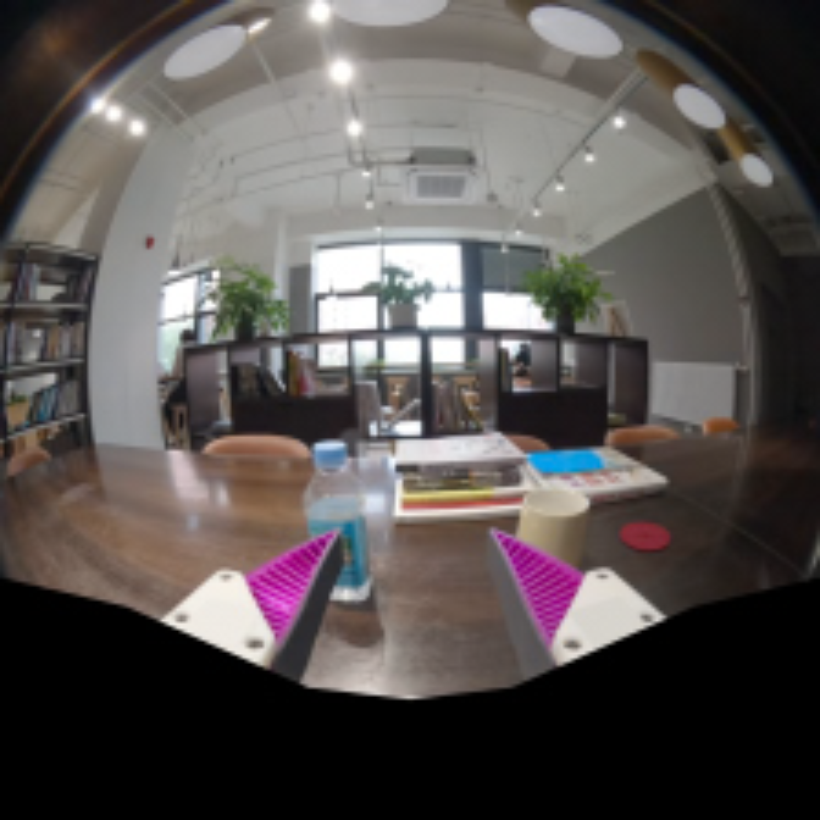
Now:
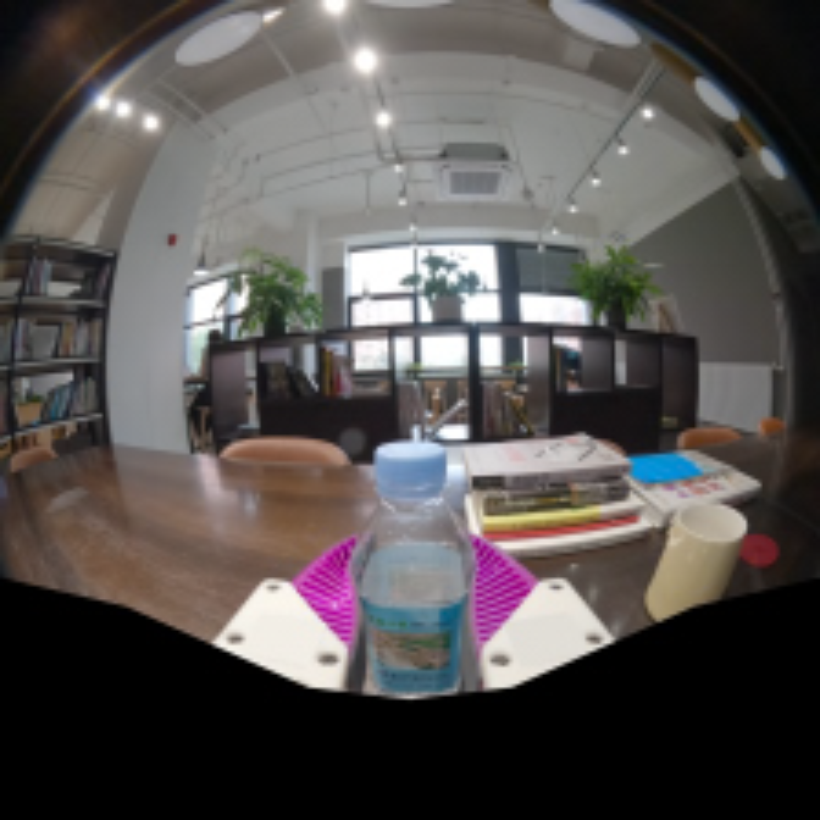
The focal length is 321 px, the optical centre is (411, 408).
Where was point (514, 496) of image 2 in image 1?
[425, 479]
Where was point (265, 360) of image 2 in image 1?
[236, 362]
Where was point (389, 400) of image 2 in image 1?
[349, 399]
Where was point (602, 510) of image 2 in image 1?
[494, 492]
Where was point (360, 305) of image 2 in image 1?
[327, 302]
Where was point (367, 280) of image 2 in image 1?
[334, 278]
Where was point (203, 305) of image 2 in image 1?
[174, 302]
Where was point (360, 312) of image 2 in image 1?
[326, 309]
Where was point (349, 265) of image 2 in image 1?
[316, 262]
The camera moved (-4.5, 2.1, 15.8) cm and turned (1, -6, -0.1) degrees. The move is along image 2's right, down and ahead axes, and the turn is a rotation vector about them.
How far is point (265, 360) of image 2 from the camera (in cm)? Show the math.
Same point in image 1: (236, 362)
Lens distortion: too large to triangulate
Depth ≈ 164.7 cm
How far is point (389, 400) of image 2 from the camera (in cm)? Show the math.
Same point in image 1: (349, 399)
Lens distortion: small
Without the rotation = (349, 399) rotated by (-1, 6, 0.1) degrees = (383, 405)
Shift in x = 383 - 389 = -6 px, too small to triangulate
Depth ≈ 150.3 cm
